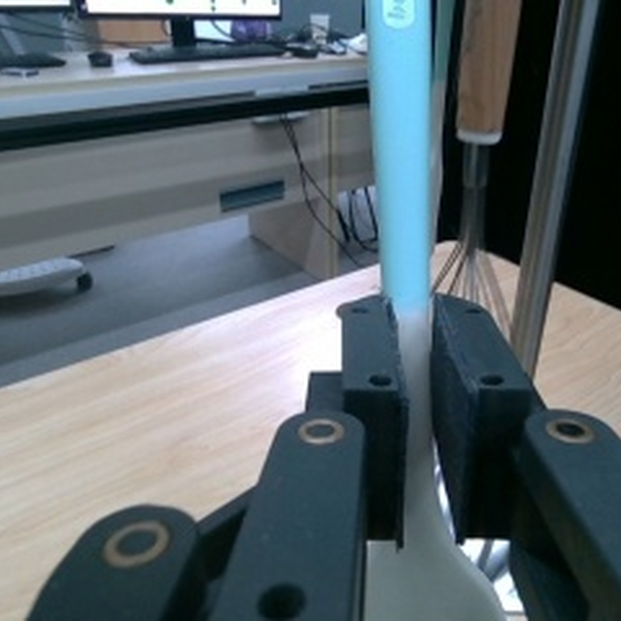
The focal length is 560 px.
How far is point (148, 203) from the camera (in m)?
1.506
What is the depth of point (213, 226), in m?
2.413
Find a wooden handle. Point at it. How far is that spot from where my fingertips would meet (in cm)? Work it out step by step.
Where the fingertips would meet: pixel (400, 347), depth: about 11.4 cm
Wooden handle: pixel (490, 68), depth: about 21.2 cm
Ahead = object depth - fingertip depth = 21.2 - 11.4 = 9.8 cm
Right of the fingertips: about 4.3 cm
Down from the fingertips: about -9.9 cm
Total distance = sqrt(ahead^2 + right^2 + down^2) = sqrt(9.8^2 + 4.3^2 + (-9.9)^2) = 14.6 cm
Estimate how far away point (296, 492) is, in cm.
6.0
